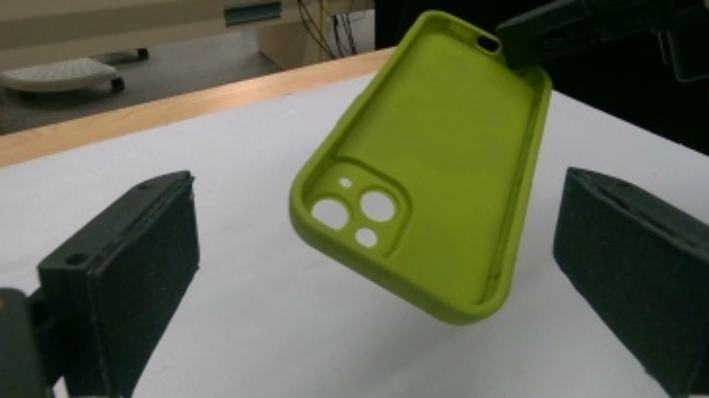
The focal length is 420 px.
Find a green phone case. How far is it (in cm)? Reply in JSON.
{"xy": [412, 183], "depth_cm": 16.0}
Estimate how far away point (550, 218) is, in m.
0.307
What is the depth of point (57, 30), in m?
1.186
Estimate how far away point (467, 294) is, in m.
0.136
